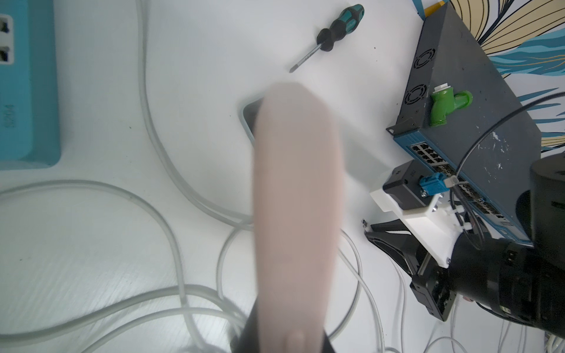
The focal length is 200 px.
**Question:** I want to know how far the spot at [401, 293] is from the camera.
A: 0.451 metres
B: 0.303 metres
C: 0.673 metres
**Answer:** B

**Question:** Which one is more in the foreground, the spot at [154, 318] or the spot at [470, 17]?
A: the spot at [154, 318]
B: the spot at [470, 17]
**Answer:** A

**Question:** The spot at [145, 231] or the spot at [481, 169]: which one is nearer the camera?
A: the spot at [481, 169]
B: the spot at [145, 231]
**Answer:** B

